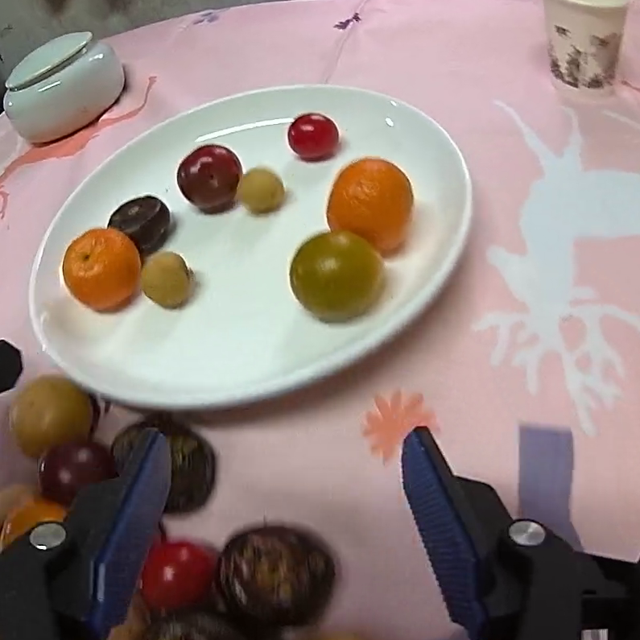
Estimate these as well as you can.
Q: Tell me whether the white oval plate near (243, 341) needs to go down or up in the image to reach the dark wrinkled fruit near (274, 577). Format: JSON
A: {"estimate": "down"}
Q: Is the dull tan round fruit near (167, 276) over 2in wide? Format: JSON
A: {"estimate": false}
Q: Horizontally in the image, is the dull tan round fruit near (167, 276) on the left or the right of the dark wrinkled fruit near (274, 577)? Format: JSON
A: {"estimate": "left"}
